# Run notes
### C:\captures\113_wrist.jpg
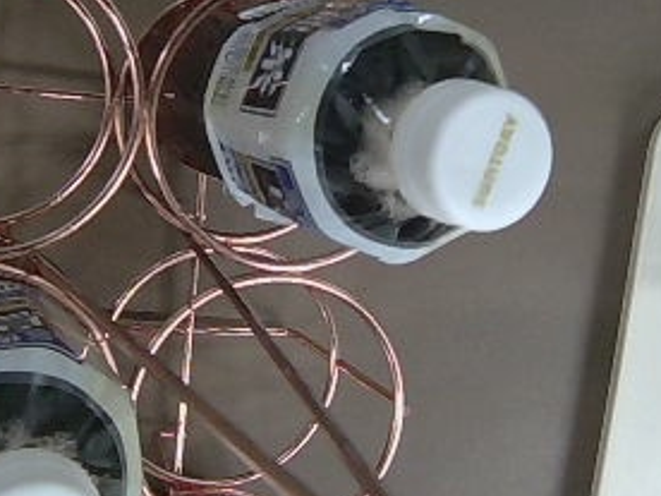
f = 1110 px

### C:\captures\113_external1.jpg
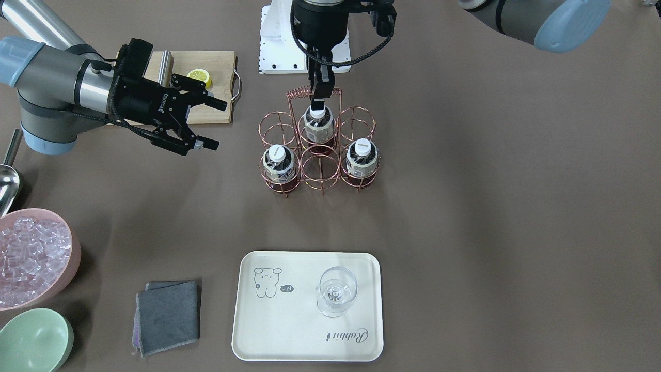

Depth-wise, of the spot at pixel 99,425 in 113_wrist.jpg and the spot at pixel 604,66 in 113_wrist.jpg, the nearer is the spot at pixel 99,425 in 113_wrist.jpg.
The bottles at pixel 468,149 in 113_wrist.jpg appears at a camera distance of 0.250 m.
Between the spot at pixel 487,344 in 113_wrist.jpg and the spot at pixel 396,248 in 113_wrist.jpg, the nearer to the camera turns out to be the spot at pixel 396,248 in 113_wrist.jpg.
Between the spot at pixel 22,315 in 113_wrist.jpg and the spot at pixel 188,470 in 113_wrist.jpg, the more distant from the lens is the spot at pixel 188,470 in 113_wrist.jpg.
